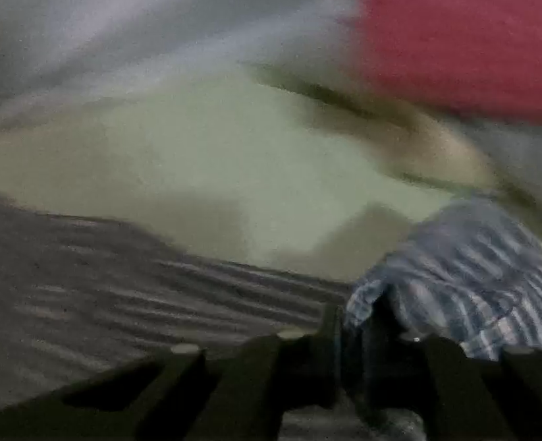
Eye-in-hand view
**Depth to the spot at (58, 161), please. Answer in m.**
0.355 metres.

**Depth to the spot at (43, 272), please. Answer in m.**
0.265 metres.

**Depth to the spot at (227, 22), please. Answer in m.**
0.448 metres.

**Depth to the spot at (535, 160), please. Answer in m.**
0.239 metres.

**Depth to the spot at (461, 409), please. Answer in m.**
0.064 metres.

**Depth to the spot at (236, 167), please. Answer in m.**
0.337 metres.

